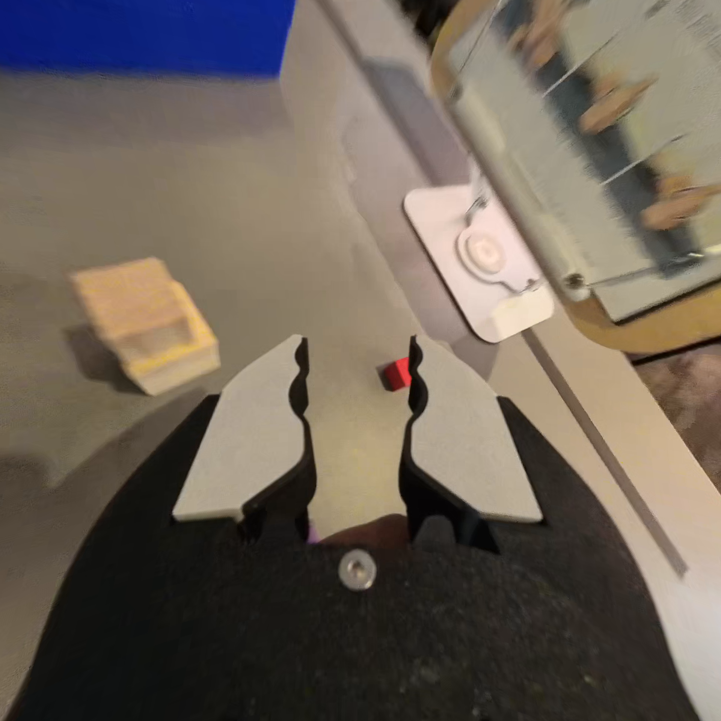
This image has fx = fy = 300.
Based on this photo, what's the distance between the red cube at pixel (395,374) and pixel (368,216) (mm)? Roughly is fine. roughly 203 millimeters
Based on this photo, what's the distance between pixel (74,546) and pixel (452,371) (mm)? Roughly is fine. roughly 242 millimeters
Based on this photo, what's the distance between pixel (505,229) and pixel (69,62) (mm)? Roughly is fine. roughly 515 millimeters
